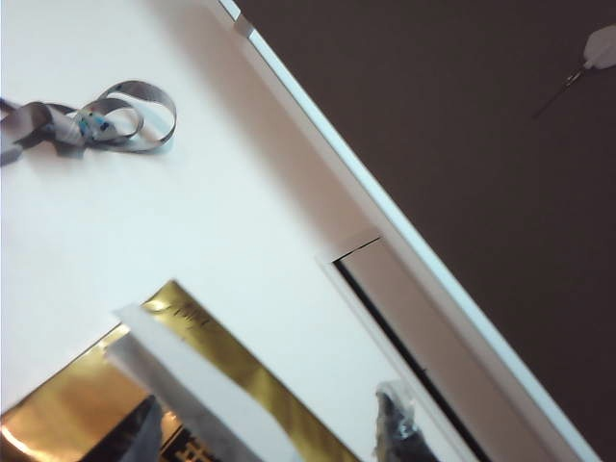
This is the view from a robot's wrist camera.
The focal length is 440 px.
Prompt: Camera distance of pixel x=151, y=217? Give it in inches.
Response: Around 11.8 in

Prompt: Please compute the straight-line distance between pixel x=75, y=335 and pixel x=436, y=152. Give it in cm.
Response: Around 34.6 cm

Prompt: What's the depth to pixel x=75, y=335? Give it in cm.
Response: Around 22.7 cm

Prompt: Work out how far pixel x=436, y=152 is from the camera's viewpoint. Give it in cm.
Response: Around 43.4 cm

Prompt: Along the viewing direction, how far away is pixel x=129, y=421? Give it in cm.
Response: Around 8.4 cm

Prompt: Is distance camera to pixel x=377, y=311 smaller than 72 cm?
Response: Yes

